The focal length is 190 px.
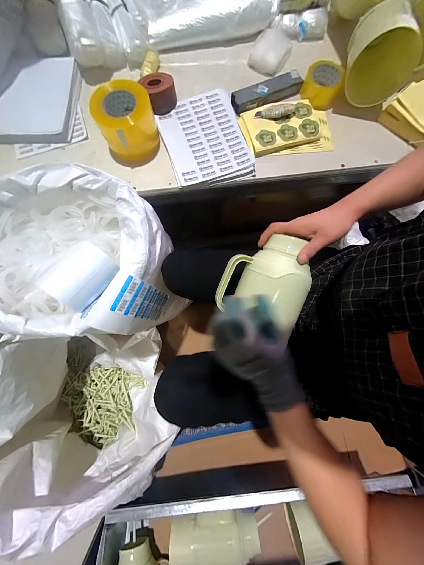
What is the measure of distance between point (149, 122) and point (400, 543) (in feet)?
2.755

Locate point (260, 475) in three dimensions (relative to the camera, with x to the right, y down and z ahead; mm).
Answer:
(193, 767, 766)

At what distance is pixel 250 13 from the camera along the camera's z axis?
559mm

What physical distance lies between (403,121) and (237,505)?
3.847 feet

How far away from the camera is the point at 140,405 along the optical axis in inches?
31.05

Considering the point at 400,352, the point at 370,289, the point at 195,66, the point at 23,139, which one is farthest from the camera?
the point at 195,66

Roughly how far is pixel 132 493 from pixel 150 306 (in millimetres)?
574

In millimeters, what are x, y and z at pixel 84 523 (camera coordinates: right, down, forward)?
(-319, 601, 480)

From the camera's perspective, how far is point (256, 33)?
0.590 meters

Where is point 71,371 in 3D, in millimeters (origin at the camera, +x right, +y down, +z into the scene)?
(-702, 442, 959)

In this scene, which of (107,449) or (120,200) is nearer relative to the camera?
(120,200)

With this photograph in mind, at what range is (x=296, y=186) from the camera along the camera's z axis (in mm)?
566

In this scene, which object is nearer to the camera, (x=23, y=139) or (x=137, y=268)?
(x=137, y=268)

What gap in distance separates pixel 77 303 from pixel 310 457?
437mm

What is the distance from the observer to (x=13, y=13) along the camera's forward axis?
53.8 cm

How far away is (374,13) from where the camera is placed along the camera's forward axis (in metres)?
0.473

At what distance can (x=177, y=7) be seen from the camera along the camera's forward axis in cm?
56.4

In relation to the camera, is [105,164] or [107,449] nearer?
[105,164]

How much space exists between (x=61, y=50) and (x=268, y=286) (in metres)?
0.937

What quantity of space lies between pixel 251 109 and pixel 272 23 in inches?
11.56

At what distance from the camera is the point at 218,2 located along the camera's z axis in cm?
54.6

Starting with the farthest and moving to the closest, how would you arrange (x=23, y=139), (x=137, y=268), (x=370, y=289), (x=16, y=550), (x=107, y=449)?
1. (x=107, y=449)
2. (x=23, y=139)
3. (x=16, y=550)
4. (x=137, y=268)
5. (x=370, y=289)

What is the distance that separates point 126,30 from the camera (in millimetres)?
562
